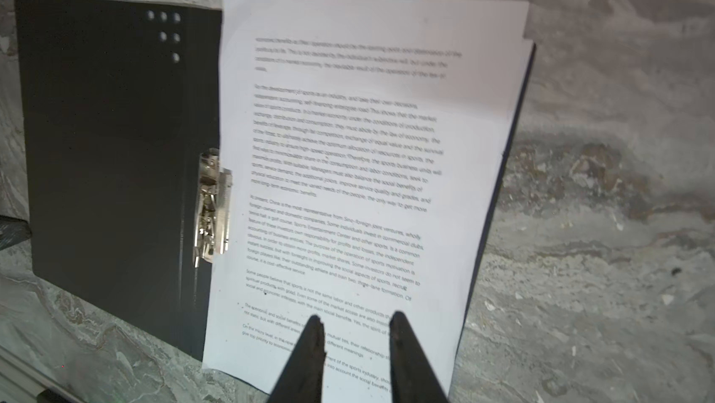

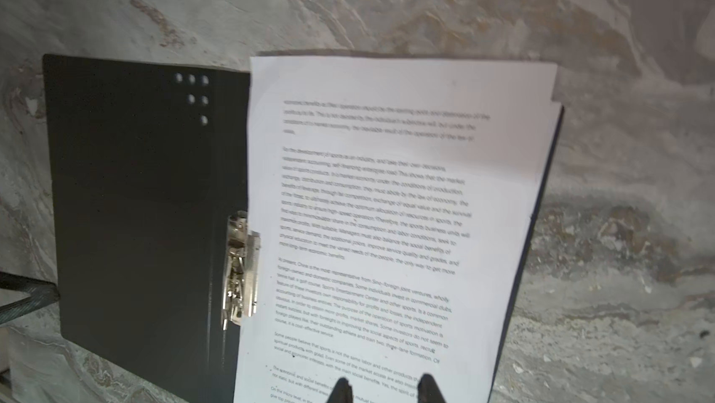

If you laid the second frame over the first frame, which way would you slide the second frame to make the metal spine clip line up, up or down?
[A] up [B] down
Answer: [A] up
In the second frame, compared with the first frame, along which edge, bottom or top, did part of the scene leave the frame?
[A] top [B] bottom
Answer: [B] bottom
